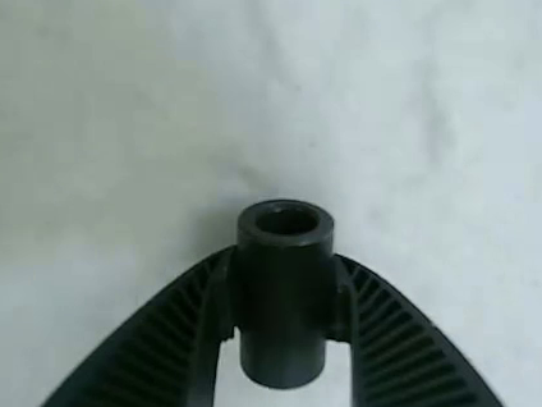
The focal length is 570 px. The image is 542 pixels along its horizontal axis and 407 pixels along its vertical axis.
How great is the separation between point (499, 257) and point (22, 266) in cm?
10.9

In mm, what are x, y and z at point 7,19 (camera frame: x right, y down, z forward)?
(-51, -36, 116)

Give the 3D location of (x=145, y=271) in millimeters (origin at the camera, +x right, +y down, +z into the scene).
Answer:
(-28, 15, 133)

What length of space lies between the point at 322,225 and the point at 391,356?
3.1 centimetres

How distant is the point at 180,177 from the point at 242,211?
0.02 metres

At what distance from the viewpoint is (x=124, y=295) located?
134mm

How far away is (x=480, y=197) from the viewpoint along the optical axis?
0.417 ft

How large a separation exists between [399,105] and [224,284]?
0.05 meters

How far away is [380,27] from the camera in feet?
0.38

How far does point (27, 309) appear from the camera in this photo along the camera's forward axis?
0.14 meters

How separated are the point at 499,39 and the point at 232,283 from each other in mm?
75

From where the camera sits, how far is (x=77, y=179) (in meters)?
0.13

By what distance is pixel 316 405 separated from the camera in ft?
0.47

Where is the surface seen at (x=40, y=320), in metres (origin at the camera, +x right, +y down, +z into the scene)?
(-0.053, 0.027, 0.137)

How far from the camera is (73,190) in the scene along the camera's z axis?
0.13m

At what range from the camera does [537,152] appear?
0.12 m

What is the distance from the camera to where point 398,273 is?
13.2 centimetres
